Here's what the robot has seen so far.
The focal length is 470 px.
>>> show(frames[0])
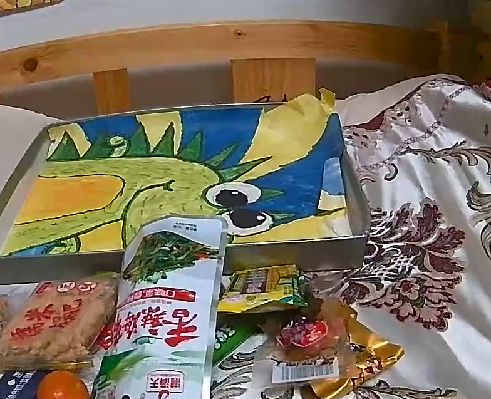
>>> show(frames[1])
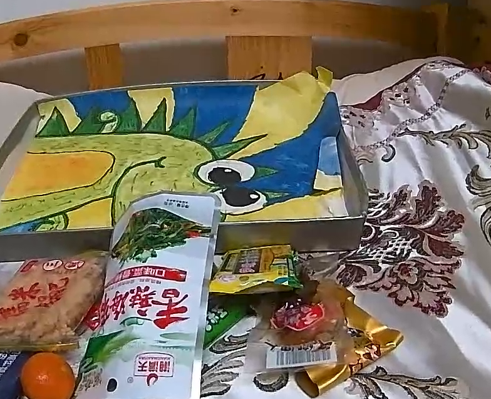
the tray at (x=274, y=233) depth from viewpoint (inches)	14.0
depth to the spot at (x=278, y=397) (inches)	8.4
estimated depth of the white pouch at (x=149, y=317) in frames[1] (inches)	9.8
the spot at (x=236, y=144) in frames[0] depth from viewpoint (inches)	21.6
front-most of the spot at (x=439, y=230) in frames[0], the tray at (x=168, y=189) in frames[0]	spot at (x=439, y=230) in frames[0]
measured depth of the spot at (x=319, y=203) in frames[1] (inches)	16.3
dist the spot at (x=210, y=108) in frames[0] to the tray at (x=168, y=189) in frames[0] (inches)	5.4
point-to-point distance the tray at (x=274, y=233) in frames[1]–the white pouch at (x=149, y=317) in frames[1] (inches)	5.4
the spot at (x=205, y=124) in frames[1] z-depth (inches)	20.8
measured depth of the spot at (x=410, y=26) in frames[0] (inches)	26.5
